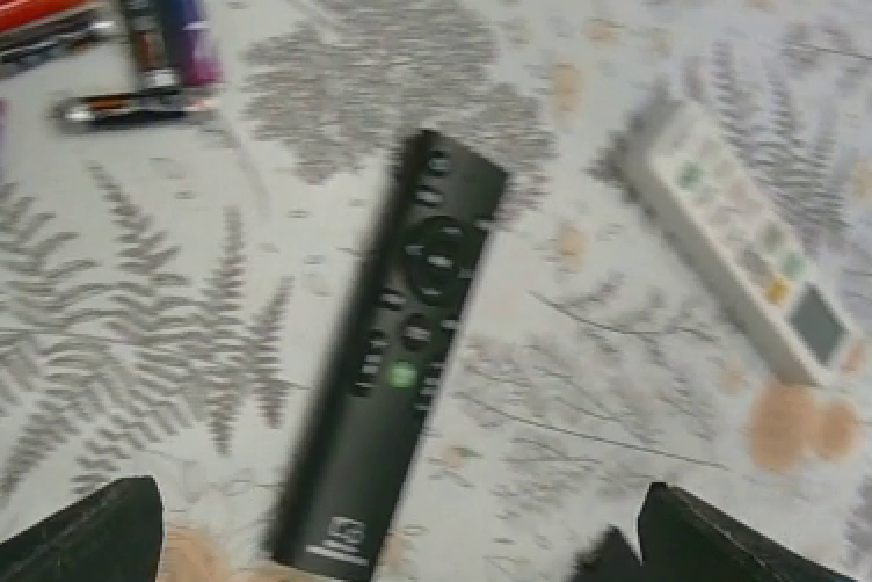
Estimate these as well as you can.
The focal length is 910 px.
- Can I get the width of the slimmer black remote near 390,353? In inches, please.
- 1.5 inches.
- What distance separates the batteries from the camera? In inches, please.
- 9.5 inches.
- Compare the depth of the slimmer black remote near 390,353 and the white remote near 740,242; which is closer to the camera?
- The slimmer black remote.
